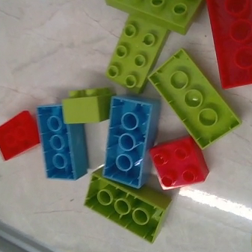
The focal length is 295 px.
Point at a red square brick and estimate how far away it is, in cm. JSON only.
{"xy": [179, 161], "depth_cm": 20.4}
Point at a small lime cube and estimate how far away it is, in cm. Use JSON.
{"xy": [89, 105], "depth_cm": 21.4}
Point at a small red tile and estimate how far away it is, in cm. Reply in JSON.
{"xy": [16, 134], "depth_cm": 26.5}
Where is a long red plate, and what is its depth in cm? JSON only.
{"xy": [241, 28], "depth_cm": 17.1}
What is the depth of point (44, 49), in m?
0.26
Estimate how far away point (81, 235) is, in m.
0.28
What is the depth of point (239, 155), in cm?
20.3
